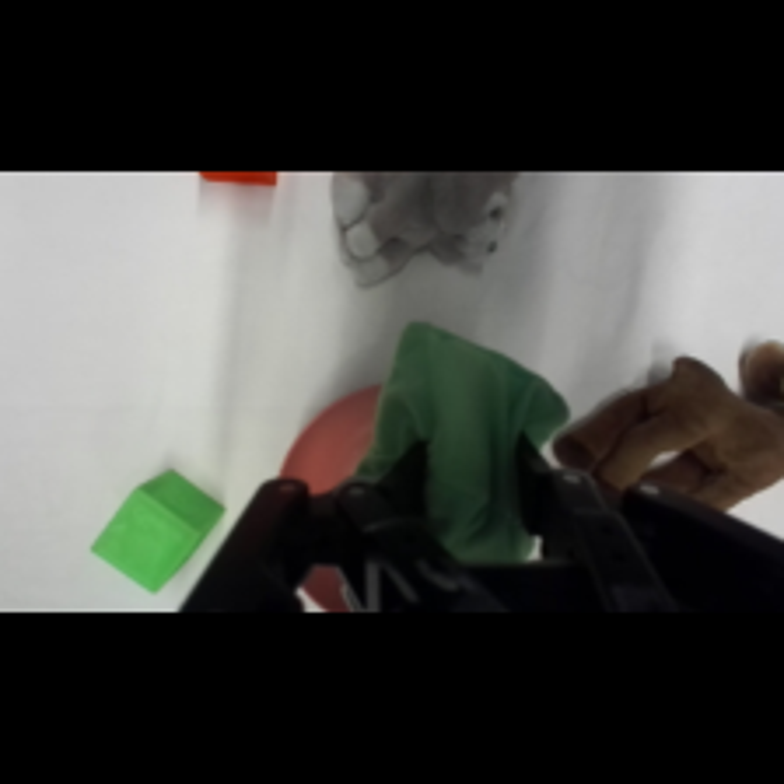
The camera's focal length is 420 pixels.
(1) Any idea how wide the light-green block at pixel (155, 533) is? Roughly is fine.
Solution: Probably around 58 millimeters.
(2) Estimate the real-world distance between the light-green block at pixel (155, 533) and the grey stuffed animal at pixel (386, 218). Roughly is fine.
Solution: I'd say 269 millimeters.
